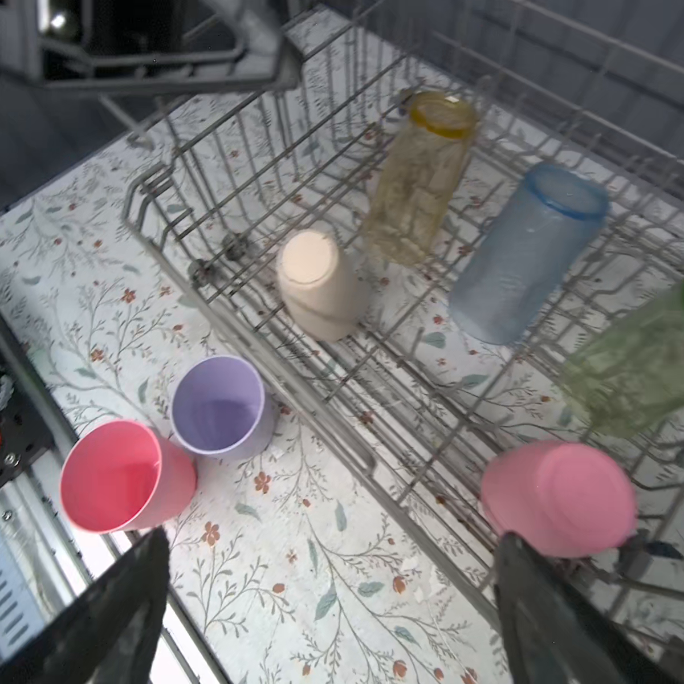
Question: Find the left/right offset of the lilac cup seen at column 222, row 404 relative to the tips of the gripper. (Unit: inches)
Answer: 5 inches left.

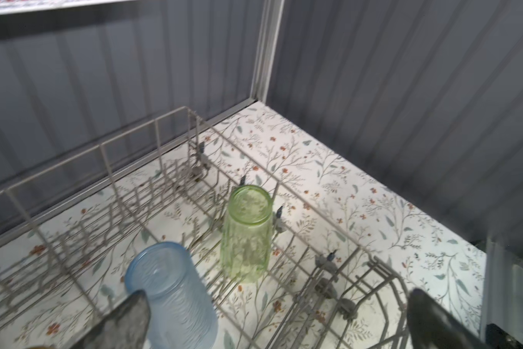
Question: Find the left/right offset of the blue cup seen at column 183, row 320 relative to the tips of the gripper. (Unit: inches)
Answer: 4 inches left.

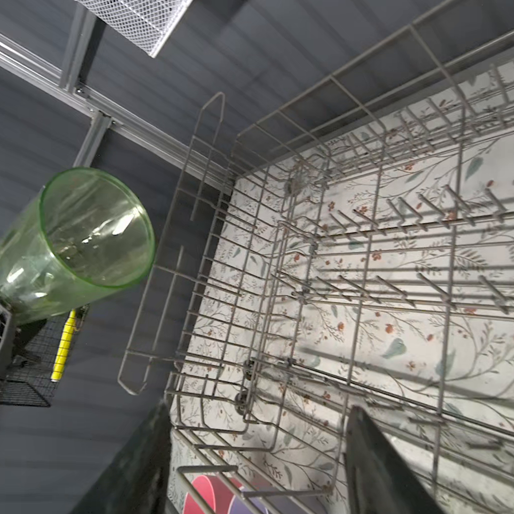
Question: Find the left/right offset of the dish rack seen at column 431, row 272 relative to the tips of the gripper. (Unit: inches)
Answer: 8 inches right.

